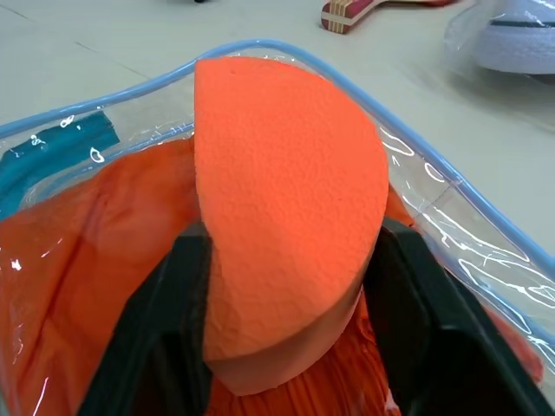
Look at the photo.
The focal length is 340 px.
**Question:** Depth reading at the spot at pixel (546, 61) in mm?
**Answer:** That's 208 millimetres.

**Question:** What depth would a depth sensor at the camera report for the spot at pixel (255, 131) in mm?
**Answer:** The spot at pixel (255, 131) sits about 93 millimetres away.

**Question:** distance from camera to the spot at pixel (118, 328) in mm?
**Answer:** Around 60 millimetres.

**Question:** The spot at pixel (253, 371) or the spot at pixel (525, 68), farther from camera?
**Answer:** The spot at pixel (525, 68), by depth.

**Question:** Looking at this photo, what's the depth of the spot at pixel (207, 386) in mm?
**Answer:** Estimated at 71 millimetres.

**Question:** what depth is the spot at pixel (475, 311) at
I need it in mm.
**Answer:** 60 millimetres, roughly.

